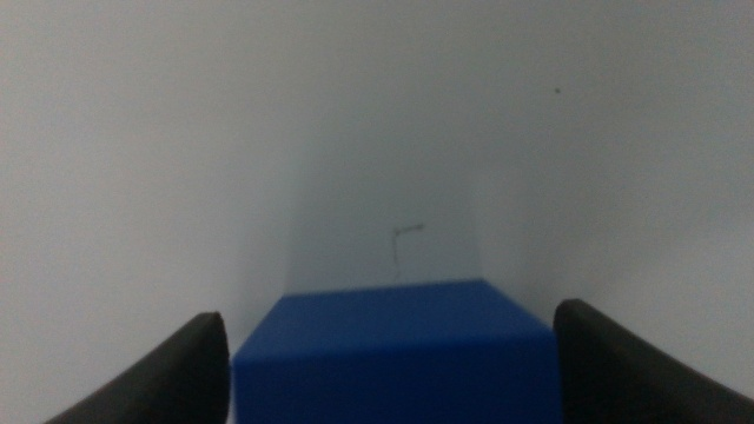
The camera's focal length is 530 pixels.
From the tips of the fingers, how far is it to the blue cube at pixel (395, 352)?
approx 0.016 m

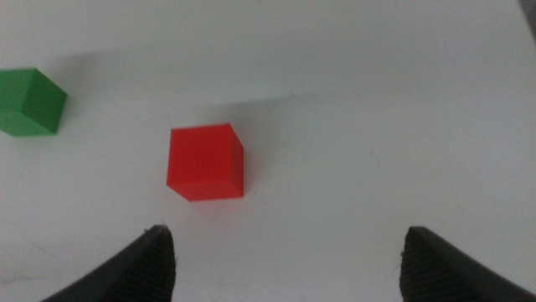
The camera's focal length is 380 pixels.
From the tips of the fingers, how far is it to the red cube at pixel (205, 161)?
approx 0.185 m

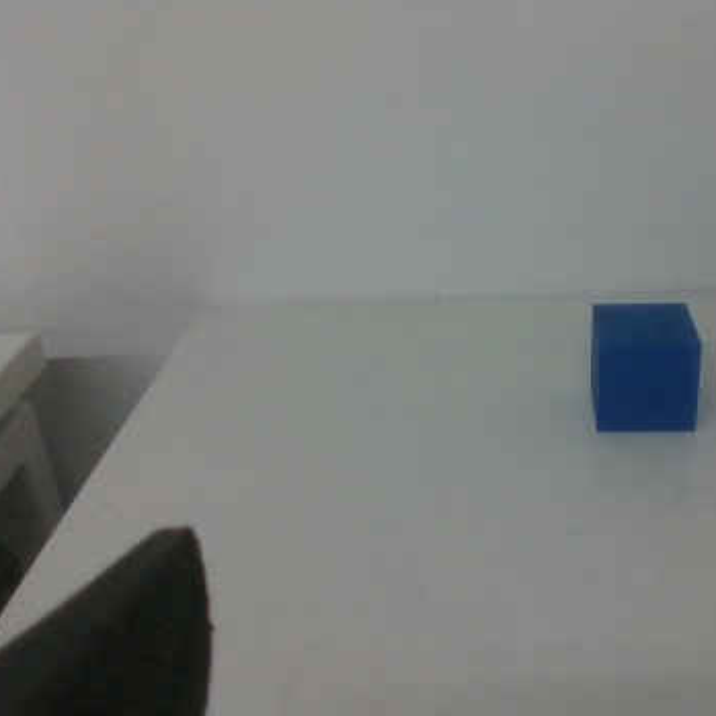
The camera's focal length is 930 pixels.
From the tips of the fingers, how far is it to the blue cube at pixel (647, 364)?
approx 0.356 m

